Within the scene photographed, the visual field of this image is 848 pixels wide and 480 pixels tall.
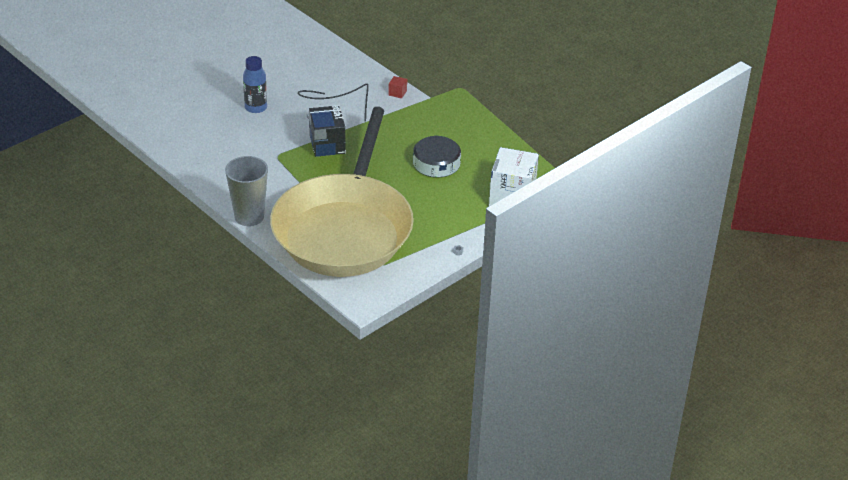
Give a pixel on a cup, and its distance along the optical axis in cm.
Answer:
(247,188), 262.4 cm

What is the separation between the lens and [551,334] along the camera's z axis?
7.685ft

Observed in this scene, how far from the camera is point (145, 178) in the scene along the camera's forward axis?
4.013 meters

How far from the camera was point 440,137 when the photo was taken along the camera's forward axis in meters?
2.833

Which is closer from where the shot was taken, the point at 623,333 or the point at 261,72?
the point at 623,333

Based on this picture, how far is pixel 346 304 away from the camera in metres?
2.551

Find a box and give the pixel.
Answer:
[327,131]

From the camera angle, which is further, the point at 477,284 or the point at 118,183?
the point at 118,183

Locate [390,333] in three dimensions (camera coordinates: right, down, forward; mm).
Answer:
(-77, 214, 3612)

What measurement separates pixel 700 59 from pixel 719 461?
1516 millimetres

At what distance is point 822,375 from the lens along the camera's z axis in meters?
3.548

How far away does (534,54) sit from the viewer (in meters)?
4.483

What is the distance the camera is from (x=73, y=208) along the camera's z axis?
12.847 feet

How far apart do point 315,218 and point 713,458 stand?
45.23 inches

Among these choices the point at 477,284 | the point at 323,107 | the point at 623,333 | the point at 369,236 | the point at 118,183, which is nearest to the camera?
the point at 623,333

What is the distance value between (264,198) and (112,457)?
913 mm

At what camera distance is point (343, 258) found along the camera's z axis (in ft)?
8.613

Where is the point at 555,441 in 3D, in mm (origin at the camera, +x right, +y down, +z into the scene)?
(212, 325, 2538)

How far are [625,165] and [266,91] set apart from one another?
0.916m
